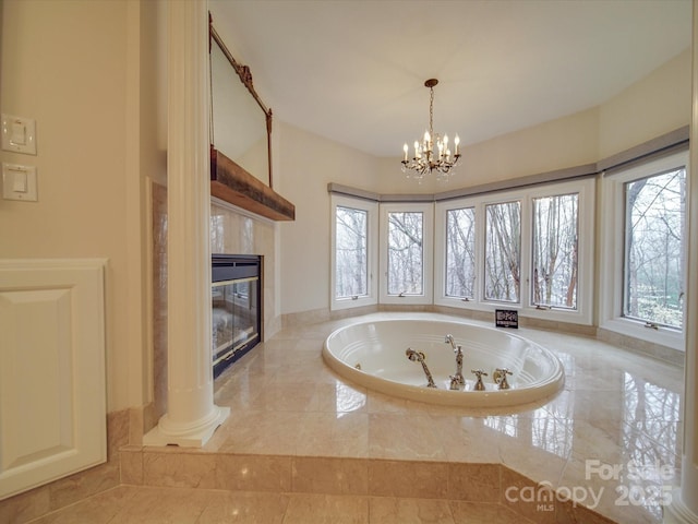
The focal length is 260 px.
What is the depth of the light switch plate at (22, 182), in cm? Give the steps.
Opposite edges: (19, 164), (19, 200)
True span ≈ 12.4 cm
Span in the image = 200 − 164 = 36 px
Distance = focal length × true span / span in the image = 260 × 12.4 / 36 = 89.6 cm
